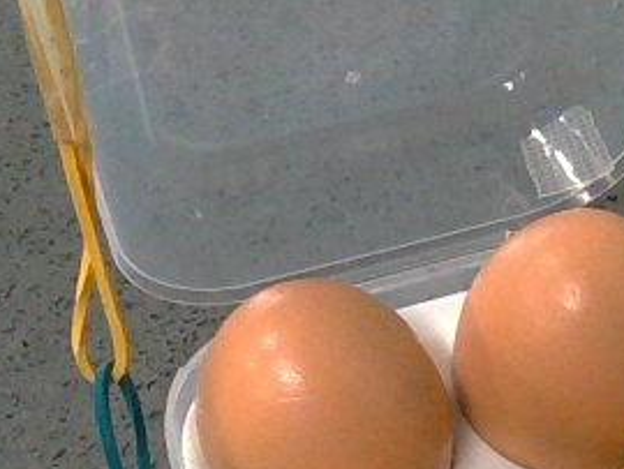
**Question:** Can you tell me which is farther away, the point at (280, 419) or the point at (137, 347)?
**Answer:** the point at (137, 347)

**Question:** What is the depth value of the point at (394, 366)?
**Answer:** about 14.1cm

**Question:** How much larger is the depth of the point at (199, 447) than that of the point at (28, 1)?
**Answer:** about 3.6cm

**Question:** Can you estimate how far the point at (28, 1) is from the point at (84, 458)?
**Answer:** about 11.2cm

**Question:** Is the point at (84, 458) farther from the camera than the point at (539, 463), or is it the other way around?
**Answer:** the point at (84, 458)

